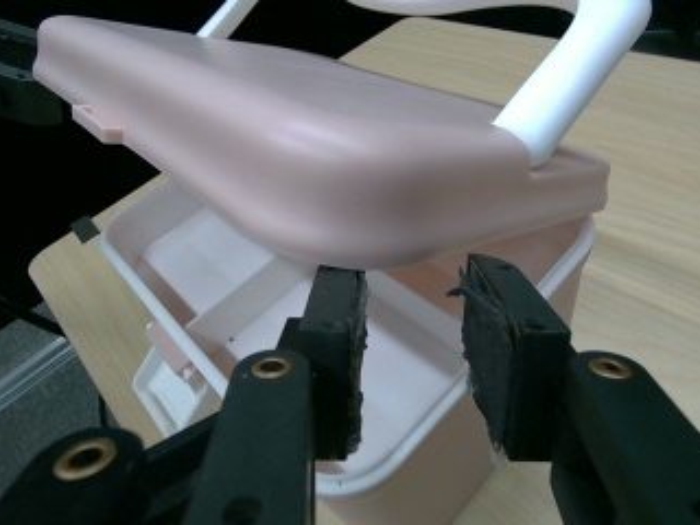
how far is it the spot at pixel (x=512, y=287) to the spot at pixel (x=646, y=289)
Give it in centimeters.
27.8 centimeters
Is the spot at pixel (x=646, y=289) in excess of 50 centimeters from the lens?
no
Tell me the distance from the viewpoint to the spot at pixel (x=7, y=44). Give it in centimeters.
23.9 centimeters
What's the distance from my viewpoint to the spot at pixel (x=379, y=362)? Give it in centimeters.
19.8 centimeters
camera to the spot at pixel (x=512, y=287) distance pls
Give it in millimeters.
86 millimeters
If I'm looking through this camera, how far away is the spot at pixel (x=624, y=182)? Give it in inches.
14.7 inches
